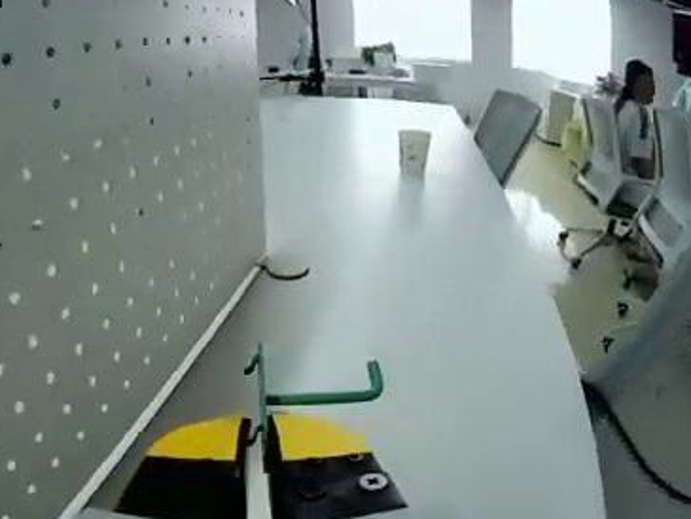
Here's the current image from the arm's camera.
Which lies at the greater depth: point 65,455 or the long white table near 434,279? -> the long white table near 434,279
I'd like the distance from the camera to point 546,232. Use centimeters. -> 248.8 centimeters
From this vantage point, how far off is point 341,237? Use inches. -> 21.4 inches
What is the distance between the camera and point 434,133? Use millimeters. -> 1172 millimeters
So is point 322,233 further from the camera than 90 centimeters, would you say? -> no
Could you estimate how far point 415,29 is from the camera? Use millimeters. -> 4972 millimeters
